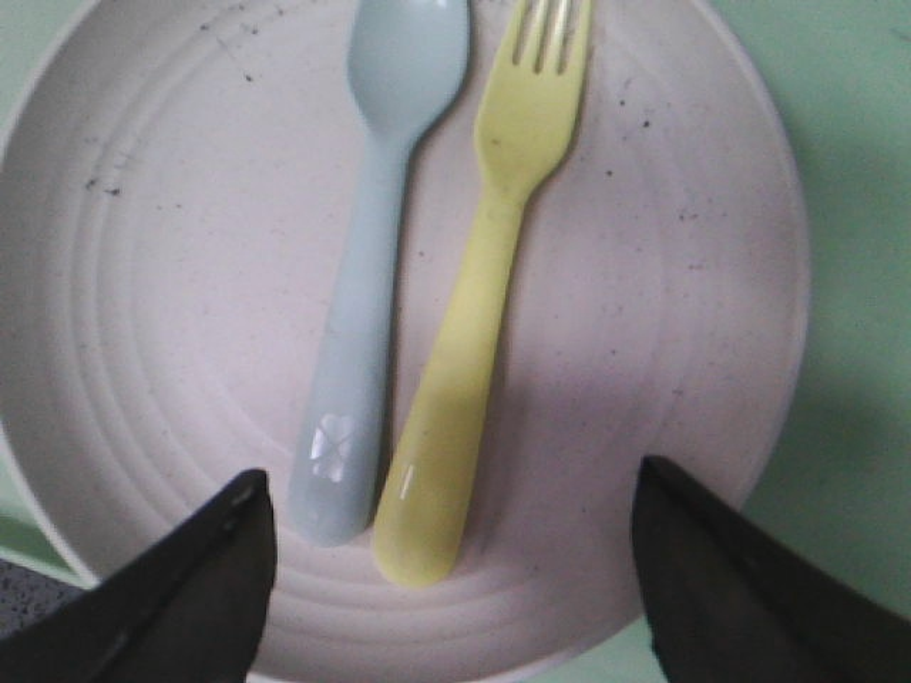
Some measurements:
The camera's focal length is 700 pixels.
**Question:** Would lining up on the fork at pixel (530, 106) mean heading right?
**Answer:** Yes

**Question:** Is the plate at pixel (181, 160) less than 0.06 metres away from the gripper tips or not?
**Answer:** No

**Question:** How far forward until the jaws are level with the fork at pixel (530, 106)? Roughly is fine.
**Answer:** 0.09 metres

**Question:** Specify the displacement of the fingertips to the spoon at pixel (409, 43), resolved along the gripper's left-right, up-down and forward-back axes. Roughly is fine.
**Answer:** Left 0.01 metres, up 0.08 metres, forward 0.10 metres

**Question:** In the tool frame, what's the up-or-down component of the offset to the fork at pixel (530, 106) from the tool axis? Roughly is fine.
**Answer:** Up 0.06 metres

